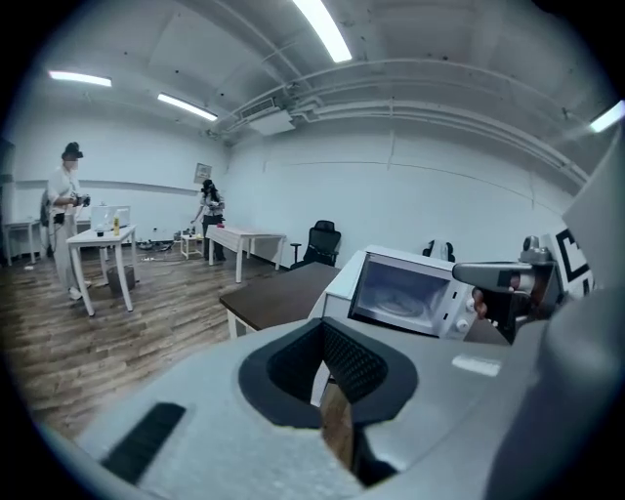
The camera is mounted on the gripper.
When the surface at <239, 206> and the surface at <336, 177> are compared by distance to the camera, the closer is the surface at <336, 177>.
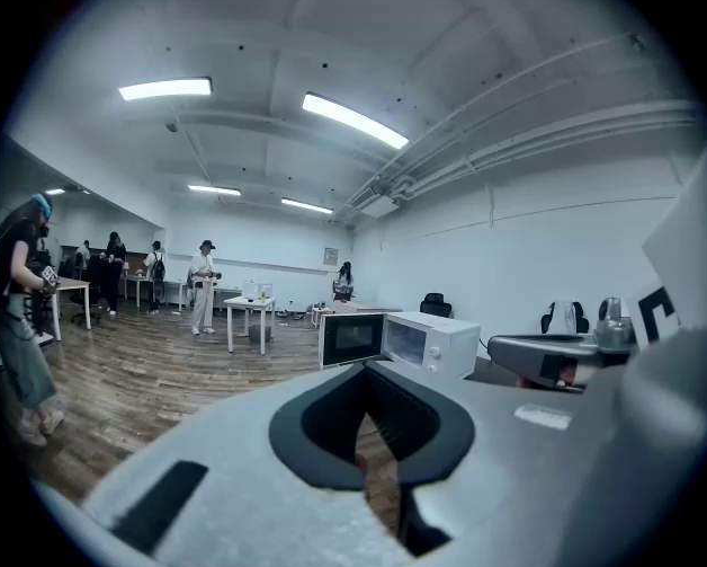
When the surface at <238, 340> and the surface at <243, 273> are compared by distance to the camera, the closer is the surface at <238, 340>.
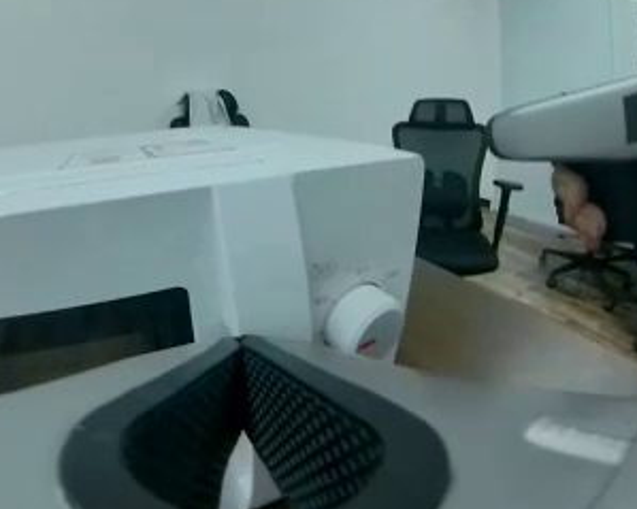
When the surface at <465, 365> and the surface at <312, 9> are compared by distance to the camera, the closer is the surface at <465, 365>.
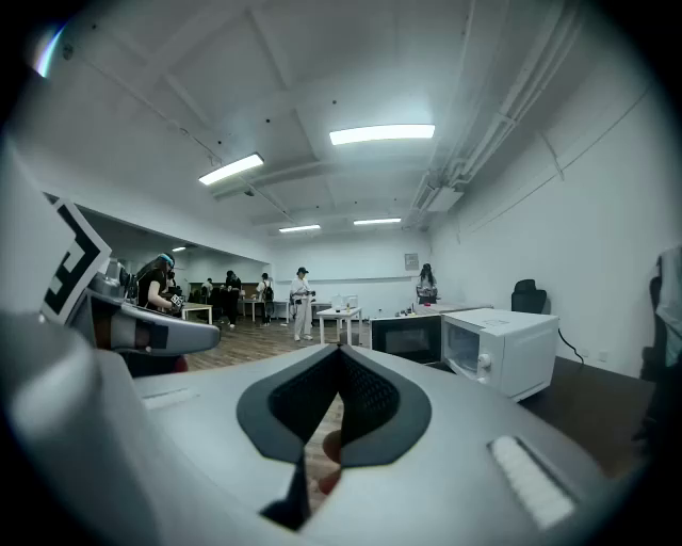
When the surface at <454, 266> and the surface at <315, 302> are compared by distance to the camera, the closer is the surface at <454, 266>.
